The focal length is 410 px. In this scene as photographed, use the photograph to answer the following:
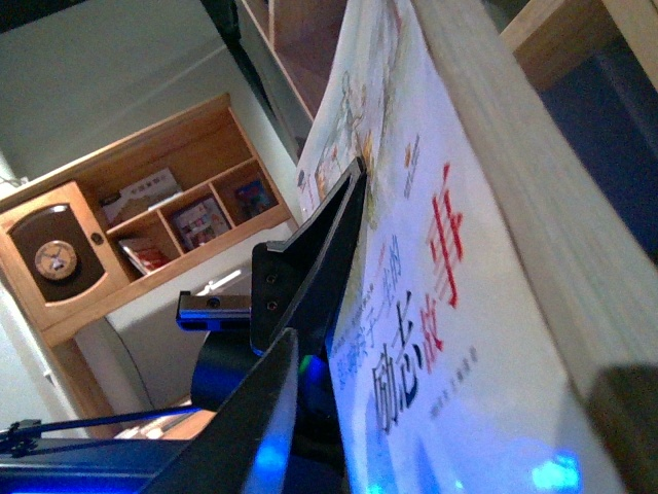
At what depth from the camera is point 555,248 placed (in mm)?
75

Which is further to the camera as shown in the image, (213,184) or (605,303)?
(213,184)

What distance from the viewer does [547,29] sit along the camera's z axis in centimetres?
25.9

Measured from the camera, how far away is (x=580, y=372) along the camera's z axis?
6.4cm

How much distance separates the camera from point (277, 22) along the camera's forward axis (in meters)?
0.652

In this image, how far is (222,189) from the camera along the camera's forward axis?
1724mm

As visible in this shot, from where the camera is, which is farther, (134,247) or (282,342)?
(134,247)

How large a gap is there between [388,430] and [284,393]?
0.188 ft

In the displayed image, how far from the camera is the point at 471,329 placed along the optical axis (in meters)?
0.086

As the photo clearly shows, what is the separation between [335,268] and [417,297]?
6.7 cm

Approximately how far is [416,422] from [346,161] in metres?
0.116

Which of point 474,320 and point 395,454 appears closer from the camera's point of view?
point 474,320

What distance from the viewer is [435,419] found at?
0.099 m

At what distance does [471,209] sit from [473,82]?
0.105ft

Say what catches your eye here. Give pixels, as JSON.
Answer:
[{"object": "round clock", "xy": [55, 258]}]

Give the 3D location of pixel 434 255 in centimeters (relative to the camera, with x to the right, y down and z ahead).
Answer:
(2.7, 0.1, 10.3)

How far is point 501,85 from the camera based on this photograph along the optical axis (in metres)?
0.095

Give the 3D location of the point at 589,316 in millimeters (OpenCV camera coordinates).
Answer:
(44, 11, 69)
